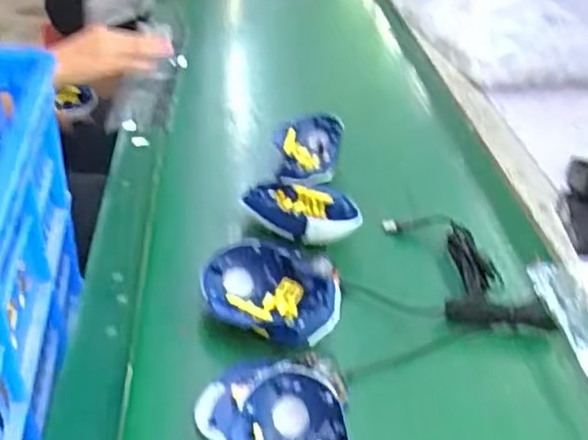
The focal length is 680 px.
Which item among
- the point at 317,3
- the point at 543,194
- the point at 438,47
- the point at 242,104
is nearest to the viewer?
the point at 543,194

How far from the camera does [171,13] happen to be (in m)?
1.119

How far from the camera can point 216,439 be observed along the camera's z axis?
0.482 meters

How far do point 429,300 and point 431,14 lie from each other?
72.8 centimetres

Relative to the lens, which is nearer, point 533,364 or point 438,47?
point 533,364

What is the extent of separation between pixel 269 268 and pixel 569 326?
0.827 feet

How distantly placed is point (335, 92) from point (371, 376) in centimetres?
124.0

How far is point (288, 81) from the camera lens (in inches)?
64.86

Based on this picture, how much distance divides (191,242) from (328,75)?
1023 millimetres

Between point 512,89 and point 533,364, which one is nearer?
point 533,364

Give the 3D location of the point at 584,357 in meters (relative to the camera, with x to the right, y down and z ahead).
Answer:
(0.226, 0.107, 0.529)

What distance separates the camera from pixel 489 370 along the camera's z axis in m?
0.544

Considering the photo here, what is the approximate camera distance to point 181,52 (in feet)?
3.376

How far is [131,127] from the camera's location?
0.817 metres

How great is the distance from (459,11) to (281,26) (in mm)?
450

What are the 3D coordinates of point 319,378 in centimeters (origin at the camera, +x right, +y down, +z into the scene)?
(1.8, 11.1, 47.8)

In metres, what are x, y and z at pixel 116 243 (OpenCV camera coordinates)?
(-0.168, 0.022, 0.649)

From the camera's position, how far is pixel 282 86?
5.497ft

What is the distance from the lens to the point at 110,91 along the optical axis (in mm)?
1038

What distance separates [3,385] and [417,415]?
0.299m

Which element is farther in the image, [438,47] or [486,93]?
[438,47]

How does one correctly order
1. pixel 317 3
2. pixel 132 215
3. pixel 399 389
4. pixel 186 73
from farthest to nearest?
pixel 317 3 > pixel 186 73 > pixel 132 215 > pixel 399 389

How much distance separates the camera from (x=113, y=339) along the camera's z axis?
0.548 meters
